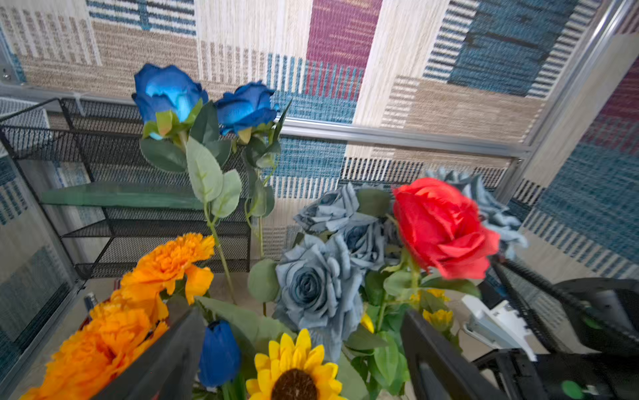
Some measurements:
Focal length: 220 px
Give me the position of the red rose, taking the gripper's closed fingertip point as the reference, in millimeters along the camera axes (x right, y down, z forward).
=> (95, -28, 63)
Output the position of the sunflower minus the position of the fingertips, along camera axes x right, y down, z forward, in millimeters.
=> (-12, 76, 75)
